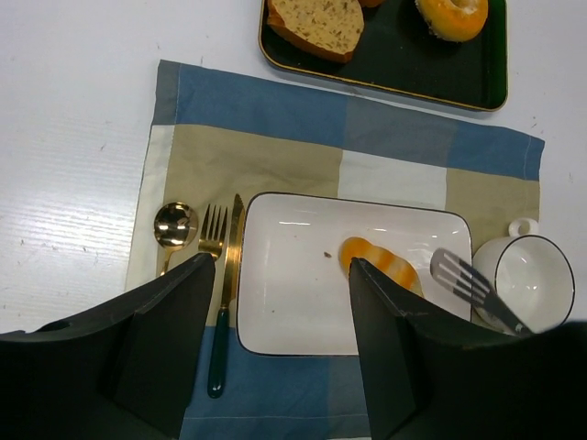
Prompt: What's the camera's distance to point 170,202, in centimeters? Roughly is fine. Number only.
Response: 35

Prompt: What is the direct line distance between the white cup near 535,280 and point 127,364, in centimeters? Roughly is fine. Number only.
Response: 47

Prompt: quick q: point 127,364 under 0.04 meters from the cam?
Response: No.

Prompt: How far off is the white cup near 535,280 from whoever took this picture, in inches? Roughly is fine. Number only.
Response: 17

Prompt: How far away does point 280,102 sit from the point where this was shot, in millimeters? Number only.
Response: 375

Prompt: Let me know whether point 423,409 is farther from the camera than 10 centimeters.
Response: No.

